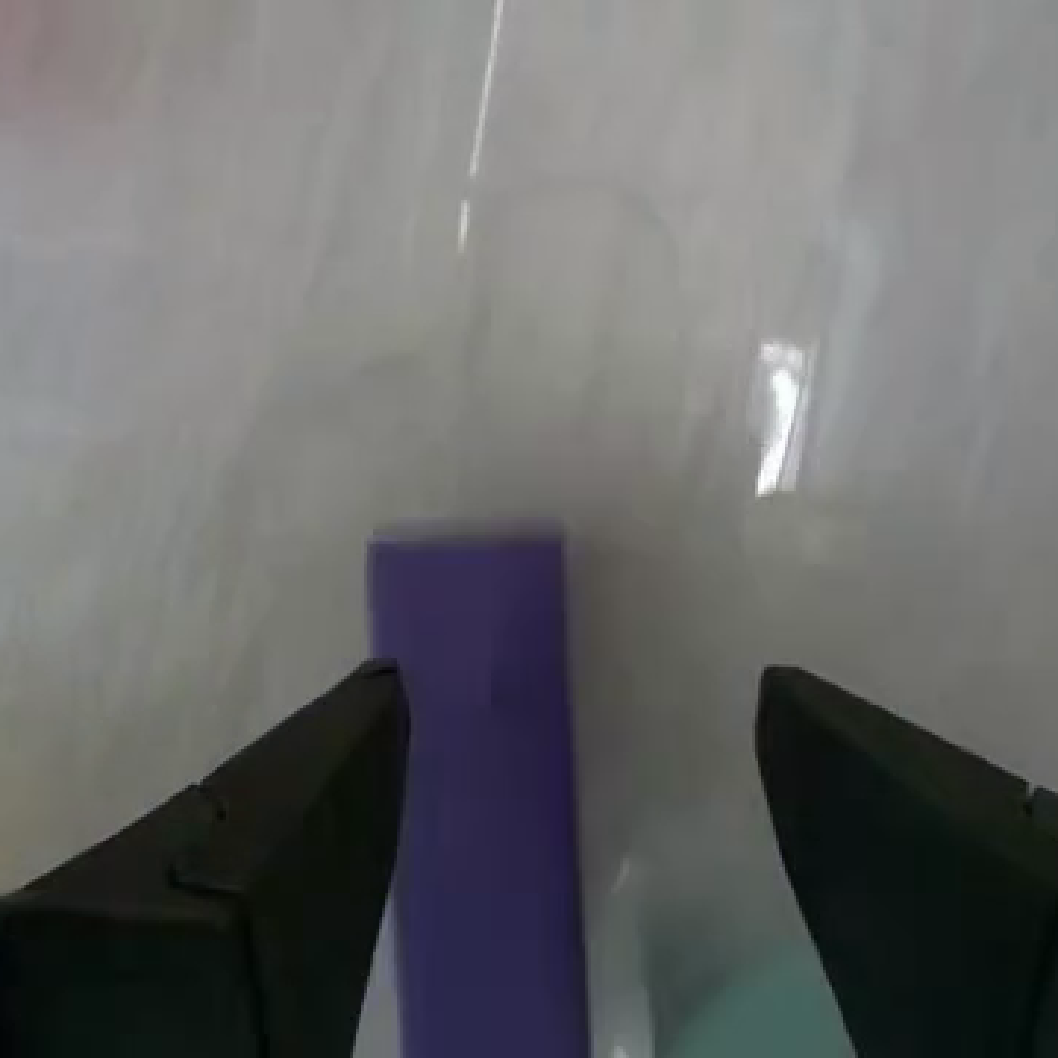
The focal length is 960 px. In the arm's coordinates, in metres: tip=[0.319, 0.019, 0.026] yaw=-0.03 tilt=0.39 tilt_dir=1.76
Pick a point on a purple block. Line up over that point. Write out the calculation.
Purple block: at (477, 768)
Spot straight below the gripper: (587, 692)
Error right in the picture ≈ -0.014 m
Error up in the picture ≈ -0.008 m
Picture right, in the arm's axes = (cos(yaw), sin(yaw)) = (cos(-0.03), sin(-0.03)) = (1.000, -0.030)
Picture up, in the arm's axes = (-sin(yaw), cos(yaw)) = (0.030, 1.000)
Move = error right × picture right + error up × picture up = -0.014 × (1.000, -0.030) + (-0.008) × (0.030, 1.000) = (-0.014, -0.008) m
Goal = tip + move = (0.319, 0.019) + (-0.014, -0.008) = (0.305, 0.011) m
Length of the move = √((-0.014)² + (-0.008)²) = 0.016 m
Lined up before moving (within 0.02 m)? 0.016 < 0.02, so yes
